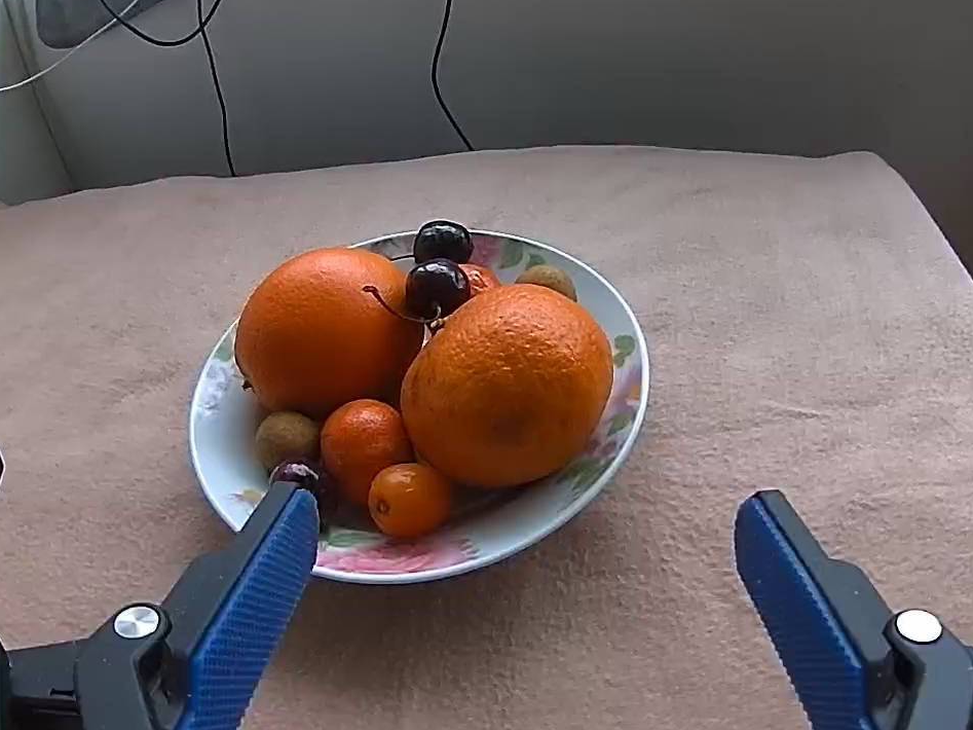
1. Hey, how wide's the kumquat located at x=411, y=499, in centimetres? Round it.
About 3 centimetres.
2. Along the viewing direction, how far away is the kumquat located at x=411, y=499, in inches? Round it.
7 inches, roughly.
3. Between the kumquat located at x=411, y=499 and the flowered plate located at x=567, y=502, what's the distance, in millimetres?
They're about 48 millimetres apart.
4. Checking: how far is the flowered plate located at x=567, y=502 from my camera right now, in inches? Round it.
Looks like 7 inches.
